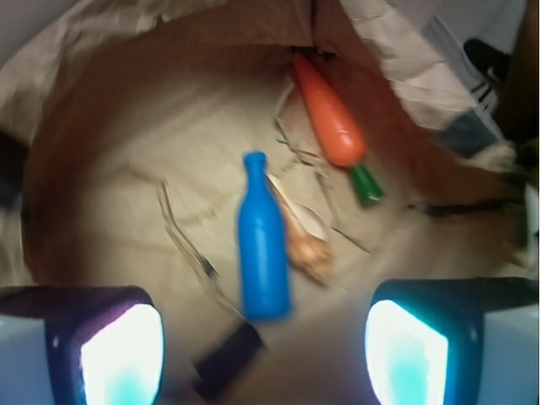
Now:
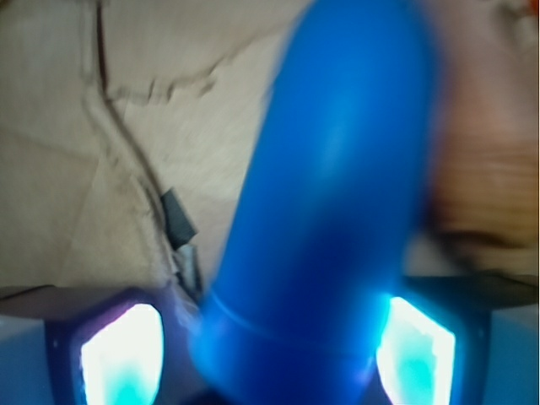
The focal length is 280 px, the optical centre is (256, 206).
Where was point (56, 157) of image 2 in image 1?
[151, 247]
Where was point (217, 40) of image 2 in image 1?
[211, 199]
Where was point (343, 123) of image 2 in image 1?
[255, 230]
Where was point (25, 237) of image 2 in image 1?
[138, 282]
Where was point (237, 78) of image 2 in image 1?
[220, 212]
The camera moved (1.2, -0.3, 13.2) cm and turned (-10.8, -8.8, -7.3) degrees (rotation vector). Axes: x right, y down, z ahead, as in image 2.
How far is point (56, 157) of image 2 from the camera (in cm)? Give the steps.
Same point in image 1: (151, 247)
Lens distortion: too large to triangulate
Depth by eye ≈ 7.6 cm
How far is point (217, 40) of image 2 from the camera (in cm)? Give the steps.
Same point in image 1: (211, 199)
Lens distortion: small
Without the rotation = (211, 199) rotated by (10.8, 8.8, 7.3) degrees = (259, 143)
Parallax in y = 143 - 40 = 103 px
Pixels from centre = 143 - 206 = -63 px
Depth = (focal length × move down - pixels from centre × move ahead) / parallax = (280 × (-0.3) - (-63) × 13.2) / 103 = (-84 - (-831.6)) / 103 = 747.6 / 103 = 7.3 cm
